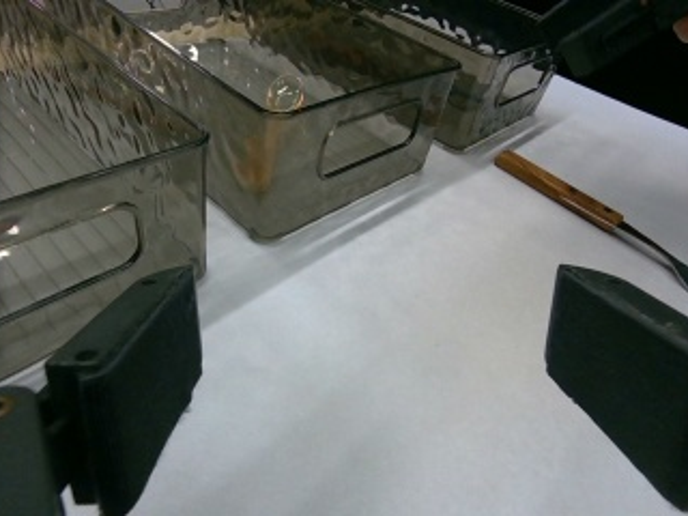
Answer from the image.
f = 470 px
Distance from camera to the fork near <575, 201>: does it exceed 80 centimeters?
No
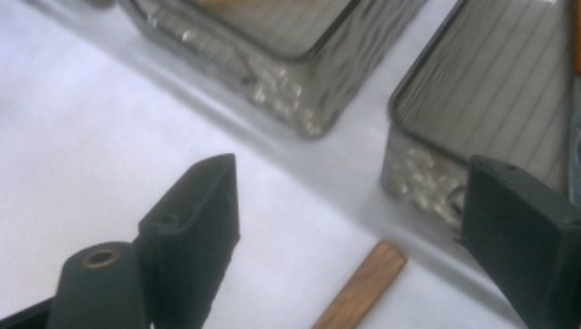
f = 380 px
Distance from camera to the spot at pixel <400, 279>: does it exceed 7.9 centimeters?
Yes
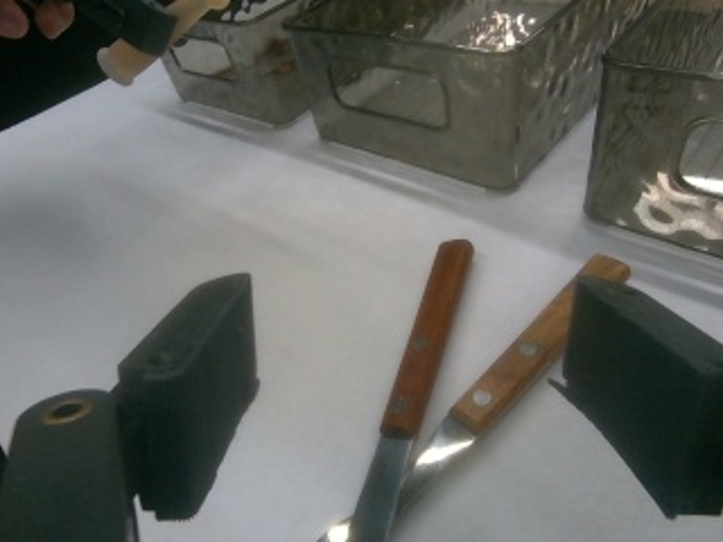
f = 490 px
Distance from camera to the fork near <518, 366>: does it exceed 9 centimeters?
Yes
